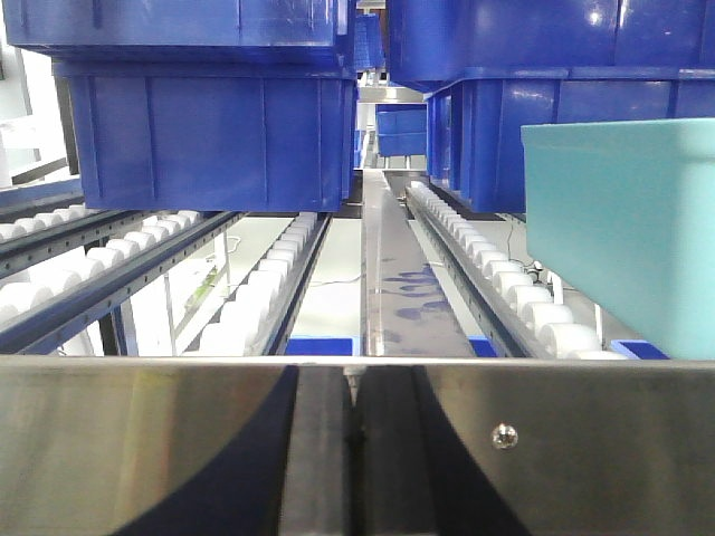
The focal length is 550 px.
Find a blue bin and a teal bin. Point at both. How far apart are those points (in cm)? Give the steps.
Blue bin: pixel (212, 136), depth ≈ 66.2 cm
Teal bin: pixel (621, 192), depth ≈ 29.9 cm
Difference in the image plane ≈ 32.3 cm
Depth difference = 66.2 - 29.9 = 36.3 cm
Total distance = √(difference in the image plane² + depth difference²) = √(32.3² + 36.3²) = 48.6 cm
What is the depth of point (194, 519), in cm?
6.4
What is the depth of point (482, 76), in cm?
64.7
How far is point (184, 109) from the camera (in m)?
0.655
